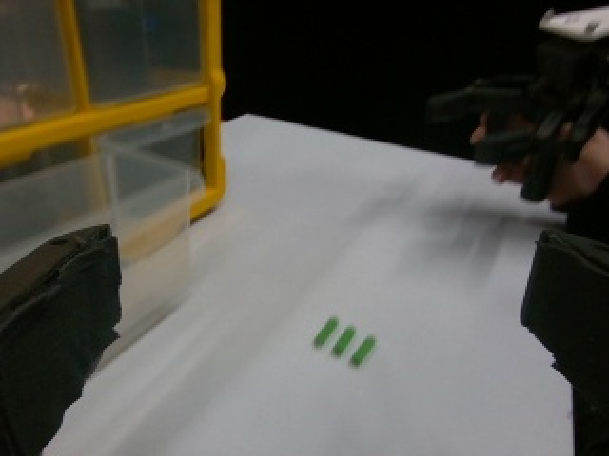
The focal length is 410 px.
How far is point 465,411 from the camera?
235mm

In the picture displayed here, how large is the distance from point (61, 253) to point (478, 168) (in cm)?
58.1

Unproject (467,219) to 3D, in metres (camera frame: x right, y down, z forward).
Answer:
(0.169, -0.009, 0.440)

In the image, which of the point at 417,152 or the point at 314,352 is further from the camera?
the point at 417,152

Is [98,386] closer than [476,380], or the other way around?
[98,386]

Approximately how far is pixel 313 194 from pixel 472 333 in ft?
0.76

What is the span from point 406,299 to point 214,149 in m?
0.21

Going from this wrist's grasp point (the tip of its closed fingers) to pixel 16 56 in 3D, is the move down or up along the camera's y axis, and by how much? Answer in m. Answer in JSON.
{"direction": "up", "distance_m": 0.102}

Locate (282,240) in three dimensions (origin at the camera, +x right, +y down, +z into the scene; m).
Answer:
(-0.020, 0.011, 0.374)

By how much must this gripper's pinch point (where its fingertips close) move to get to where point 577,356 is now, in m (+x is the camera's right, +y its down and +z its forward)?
(0.047, 0.016, -0.035)

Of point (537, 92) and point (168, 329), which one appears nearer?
point (168, 329)

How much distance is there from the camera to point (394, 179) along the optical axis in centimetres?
51.7

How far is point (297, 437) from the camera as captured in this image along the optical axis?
0.21 meters

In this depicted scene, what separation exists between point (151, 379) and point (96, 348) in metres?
0.17

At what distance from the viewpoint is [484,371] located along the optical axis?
261 millimetres

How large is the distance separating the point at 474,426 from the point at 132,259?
8.06 inches

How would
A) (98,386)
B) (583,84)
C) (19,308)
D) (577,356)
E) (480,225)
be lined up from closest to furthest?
1. (19,308)
2. (577,356)
3. (98,386)
4. (583,84)
5. (480,225)

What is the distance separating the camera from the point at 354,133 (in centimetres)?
76.6

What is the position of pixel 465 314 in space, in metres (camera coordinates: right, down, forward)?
(0.117, 0.063, 0.307)

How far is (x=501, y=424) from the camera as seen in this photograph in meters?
0.23

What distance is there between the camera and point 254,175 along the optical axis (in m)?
0.50

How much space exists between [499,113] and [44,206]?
377 mm

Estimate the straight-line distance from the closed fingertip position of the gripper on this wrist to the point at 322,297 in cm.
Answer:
20.1

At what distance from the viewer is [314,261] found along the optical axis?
1.149ft

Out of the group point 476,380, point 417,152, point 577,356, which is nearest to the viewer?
point 577,356

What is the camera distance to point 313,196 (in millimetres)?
457

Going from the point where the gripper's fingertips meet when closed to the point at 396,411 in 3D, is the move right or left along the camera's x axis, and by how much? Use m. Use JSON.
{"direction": "right", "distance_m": 0.047}
